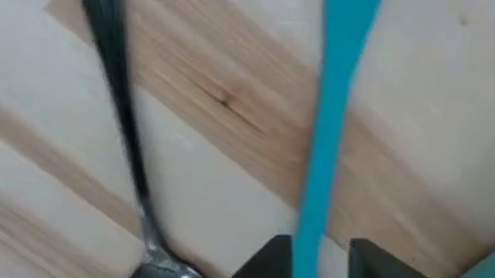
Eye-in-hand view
Q1. Suppose the metal spoon seen at <123, 124> and the teal spoon seen at <325, 136> swapped positions. From the camera's view, which side of the teal spoon seen at <325, 136> would the metal spoon seen at <123, 124> sit on, left or right?
A1. right

Q2. Counting objects from the left edge of the photo, would the metal spoon seen at <123, 124> be counted before the teal spoon seen at <325, 136>?
A2. yes

